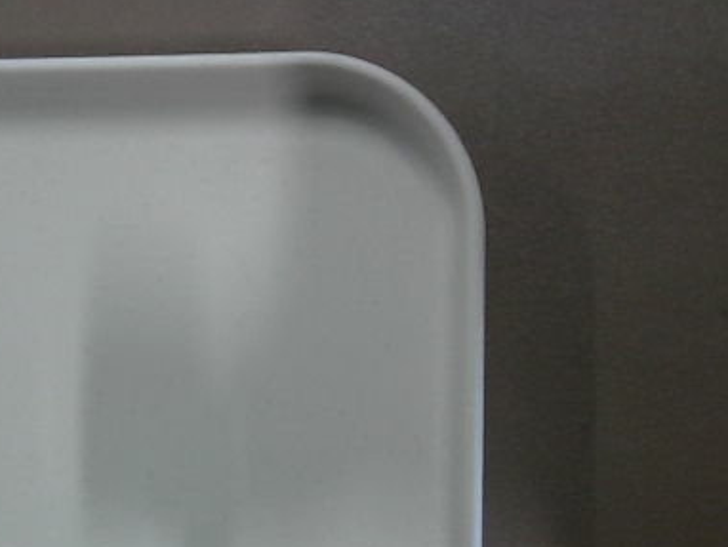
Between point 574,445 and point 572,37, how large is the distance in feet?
0.255

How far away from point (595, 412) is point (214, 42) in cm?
10.5

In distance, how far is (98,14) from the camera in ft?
0.601

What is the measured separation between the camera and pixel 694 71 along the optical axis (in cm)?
16.7

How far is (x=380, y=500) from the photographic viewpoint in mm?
174

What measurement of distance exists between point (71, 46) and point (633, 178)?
0.390ft

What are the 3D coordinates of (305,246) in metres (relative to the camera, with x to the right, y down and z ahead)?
(-0.012, -0.005, 0.176)

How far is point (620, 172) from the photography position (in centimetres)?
16.9

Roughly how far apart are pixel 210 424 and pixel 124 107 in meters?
0.068

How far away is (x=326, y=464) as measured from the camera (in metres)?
0.176

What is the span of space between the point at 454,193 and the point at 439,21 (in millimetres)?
35

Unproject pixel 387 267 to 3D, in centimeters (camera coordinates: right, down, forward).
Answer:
(0.5, -0.1, 17.4)

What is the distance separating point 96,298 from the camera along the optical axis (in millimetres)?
182

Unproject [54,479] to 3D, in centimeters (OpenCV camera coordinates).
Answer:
(-6.5, 4.3, 18.3)

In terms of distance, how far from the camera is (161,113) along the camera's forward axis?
7.10 inches

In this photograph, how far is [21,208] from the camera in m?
0.184

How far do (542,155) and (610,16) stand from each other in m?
0.030

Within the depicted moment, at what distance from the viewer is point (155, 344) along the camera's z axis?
0.181 m
